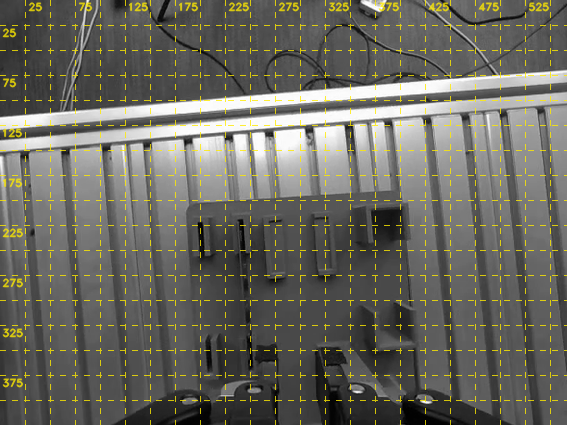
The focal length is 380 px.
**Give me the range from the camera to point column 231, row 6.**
1.214 m, roughly.

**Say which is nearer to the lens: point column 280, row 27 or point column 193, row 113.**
The nearer one is point column 193, row 113.

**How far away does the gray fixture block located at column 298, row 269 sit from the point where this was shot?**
Somewhere near 0.364 m.

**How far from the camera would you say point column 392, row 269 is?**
0.370 m.

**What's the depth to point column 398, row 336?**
Maybe 0.346 m.

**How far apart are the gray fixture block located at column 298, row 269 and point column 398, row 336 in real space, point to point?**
It comes to 0.109 m.

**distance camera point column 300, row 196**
About 0.367 m from the camera.

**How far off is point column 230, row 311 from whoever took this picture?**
0.359 m.

